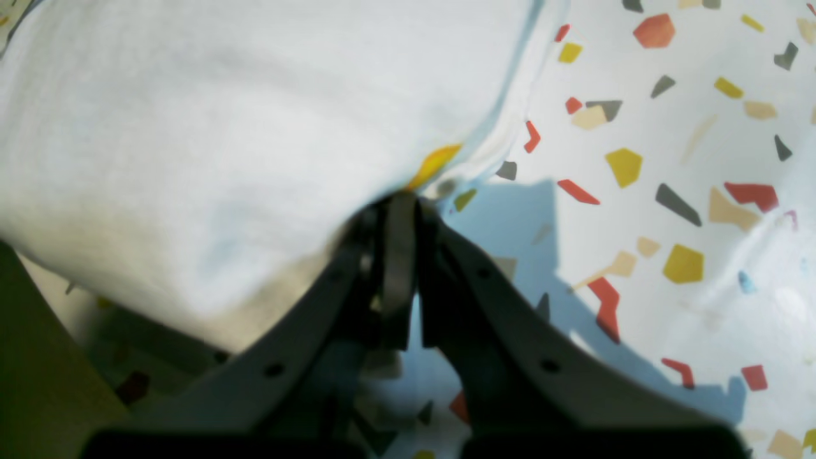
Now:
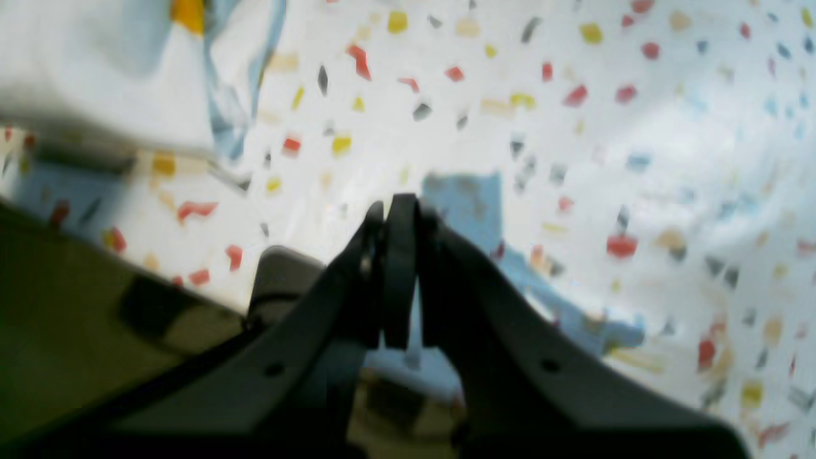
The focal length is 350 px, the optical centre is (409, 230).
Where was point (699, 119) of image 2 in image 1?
out of view
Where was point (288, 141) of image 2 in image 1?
hidden
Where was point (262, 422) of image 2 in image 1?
on the gripper
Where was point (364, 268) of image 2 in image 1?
on the gripper
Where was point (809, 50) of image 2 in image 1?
out of view
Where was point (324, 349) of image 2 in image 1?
on the gripper
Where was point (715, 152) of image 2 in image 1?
out of view
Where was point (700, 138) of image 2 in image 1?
out of view
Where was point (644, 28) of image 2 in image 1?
out of view
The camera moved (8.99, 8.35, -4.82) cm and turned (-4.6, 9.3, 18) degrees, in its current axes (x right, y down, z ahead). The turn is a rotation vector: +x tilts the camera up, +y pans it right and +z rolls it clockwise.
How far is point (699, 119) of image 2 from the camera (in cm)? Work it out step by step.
Match in image 1: out of view, so can't triangulate
Depth ≈ 18.9 cm
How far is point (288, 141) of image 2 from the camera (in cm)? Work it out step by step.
Match in image 1: hidden, so can't triangulate
Depth ≈ 20.8 cm
